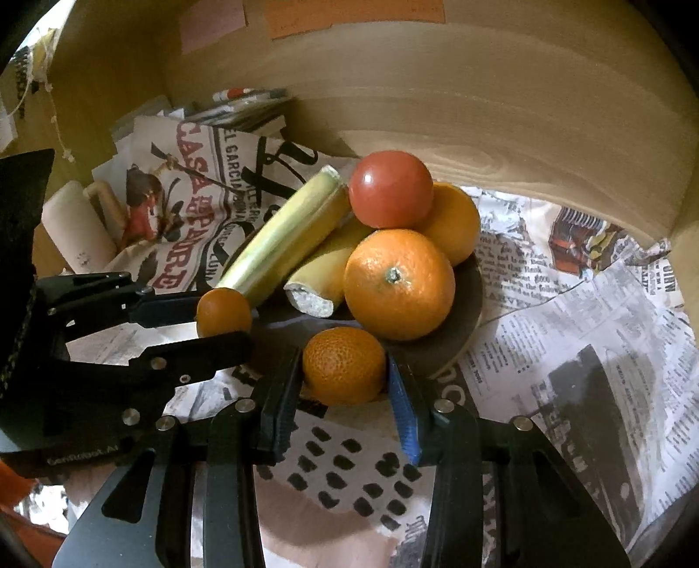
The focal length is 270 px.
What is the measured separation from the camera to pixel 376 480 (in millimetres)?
112

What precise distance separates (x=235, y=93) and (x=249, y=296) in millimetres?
299

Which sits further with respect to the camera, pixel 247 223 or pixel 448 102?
pixel 247 223

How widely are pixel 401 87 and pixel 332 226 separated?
187mm

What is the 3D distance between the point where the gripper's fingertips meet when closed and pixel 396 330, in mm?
33

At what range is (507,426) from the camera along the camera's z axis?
0.215 feet

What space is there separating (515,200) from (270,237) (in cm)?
25.4

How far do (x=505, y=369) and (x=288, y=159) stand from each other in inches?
10.87

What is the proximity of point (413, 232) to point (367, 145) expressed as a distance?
201 millimetres

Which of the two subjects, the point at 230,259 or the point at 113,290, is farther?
the point at 230,259

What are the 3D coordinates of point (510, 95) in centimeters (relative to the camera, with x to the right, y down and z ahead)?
(15.9, -18.4, 16.8)

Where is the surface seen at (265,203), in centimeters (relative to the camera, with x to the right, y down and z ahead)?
(-8.9, -10.0, 29.3)

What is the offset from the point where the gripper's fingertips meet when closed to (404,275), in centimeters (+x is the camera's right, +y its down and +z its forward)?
(3.0, -4.4, 0.3)

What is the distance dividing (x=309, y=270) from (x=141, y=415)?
0.410 ft

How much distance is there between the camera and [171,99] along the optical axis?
32.4cm

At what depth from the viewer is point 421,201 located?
0.137 m

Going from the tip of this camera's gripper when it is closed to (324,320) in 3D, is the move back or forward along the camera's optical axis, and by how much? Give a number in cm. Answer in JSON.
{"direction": "forward", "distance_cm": 5.1}

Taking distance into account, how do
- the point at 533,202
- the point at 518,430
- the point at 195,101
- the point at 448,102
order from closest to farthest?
the point at 518,430 < the point at 448,102 < the point at 533,202 < the point at 195,101

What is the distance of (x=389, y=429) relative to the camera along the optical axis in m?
0.130

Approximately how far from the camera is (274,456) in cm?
6.4

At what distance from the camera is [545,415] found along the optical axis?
0.118m

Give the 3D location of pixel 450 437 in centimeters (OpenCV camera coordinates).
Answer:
(3.0, 4.1, 6.3)

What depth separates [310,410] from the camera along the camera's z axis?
0.477 feet

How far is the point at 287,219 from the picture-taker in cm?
16.0

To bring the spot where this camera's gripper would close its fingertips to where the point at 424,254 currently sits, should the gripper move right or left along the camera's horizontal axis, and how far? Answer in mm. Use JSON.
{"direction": "right", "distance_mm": 41}

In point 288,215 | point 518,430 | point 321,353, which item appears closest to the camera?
point 518,430

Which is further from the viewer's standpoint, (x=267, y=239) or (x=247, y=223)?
(x=247, y=223)
